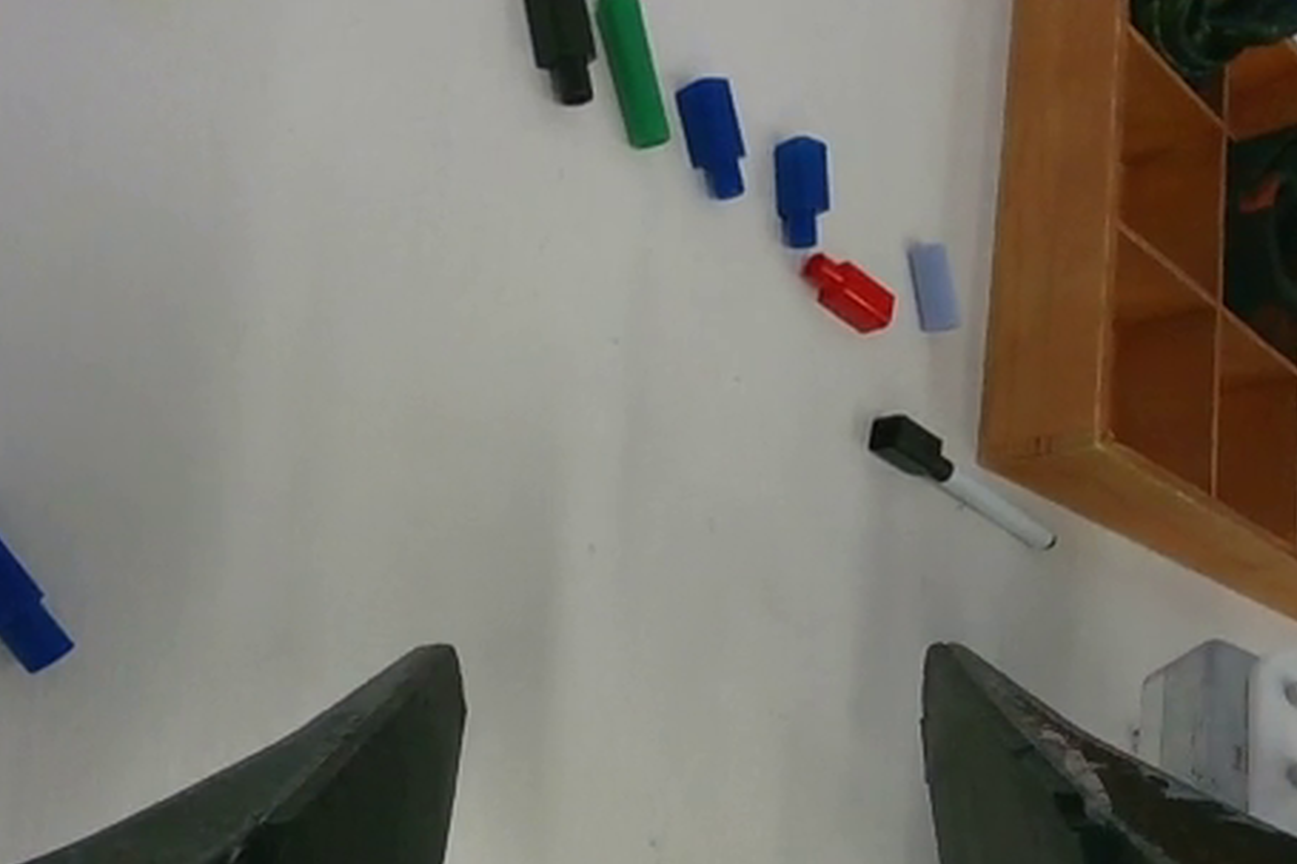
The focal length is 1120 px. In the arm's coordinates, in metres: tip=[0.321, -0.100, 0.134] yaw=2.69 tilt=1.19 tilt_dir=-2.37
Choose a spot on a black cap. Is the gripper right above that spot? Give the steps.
Black cap: at (562, 41)
Going straight down, the gripper lands at: (320, 693)
Gap right in the image ≈ 0.047 m
Gap up in the image ≈ 0.168 m
Image right, in the arm's axes = (cos(yaw), sin(yaw)) = (cos(2.69), sin(2.69)) = (-0.900, 0.436)
Image up, in the arm's axes = (-sin(yaw), cos(yaw)) = (-0.436, -0.900)
Move = gap right × image right + gap up × image up = 0.047 × (-0.900, 0.436) + 0.168 × (-0.436, -0.900) = (-0.116, -0.131) m
New position = tip + move = (0.321, -0.100) + (-0.116, -0.131) = (0.205, -0.231) m
Length of the move = √((-0.116)² + (-0.131)²) = 0.175 m
Lined up (within 0.02 m)? 0.175 ≥ 0.02, so no
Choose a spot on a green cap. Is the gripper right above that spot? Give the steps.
Green cap: at (619, 12)
Going straight down, the gripper lands at: (320, 693)
Gap right in the image ≈ 0.066 m
Gap up in the image ≈ 0.185 m
Image right, in the arm's axes = (cos(yaw), sin(yaw)) = (cos(2.69), sin(2.69)) = (-0.900, 0.436)
Image up, in the arm's axes = (-sin(yaw), cos(yaw)) = (-0.436, -0.900)
Move = gap right × image right + gap up × image up = 0.066 × (-0.900, 0.436) + 0.185 × (-0.436, -0.900) = (-0.140, -0.138) m
New position = tip + move = (0.321, -0.100) + (-0.140, -0.138) = (0.181, -0.238) m
Length of the move = √((-0.140)² + (-0.138)²) = 0.197 m
Lined up (within 0.02 m)? 0.197 ≥ 0.02, so no
